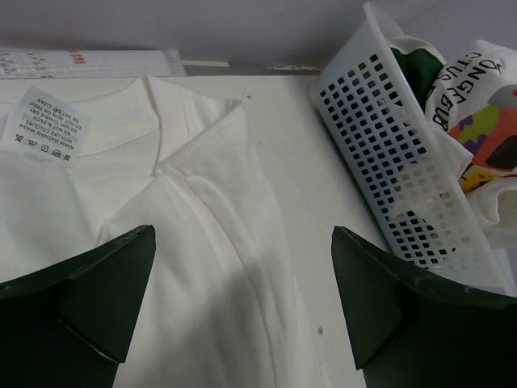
Q: Would the basket located at (368, 108) survive a crop that discards the left half of the image?
Options: yes | no
A: yes
Q: To put the cloth located at (170, 162) dead centre, is aiming the camera a bit more to the left the correct fix?
Options: yes | no
A: yes
